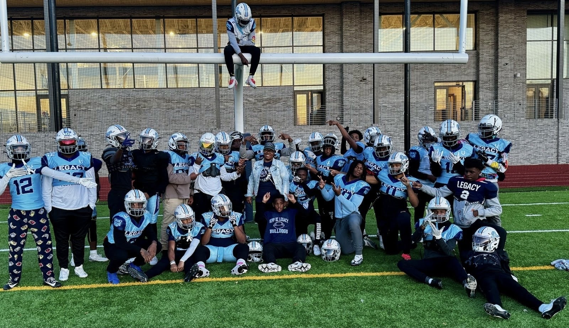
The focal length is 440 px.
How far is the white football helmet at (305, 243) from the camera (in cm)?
680.1
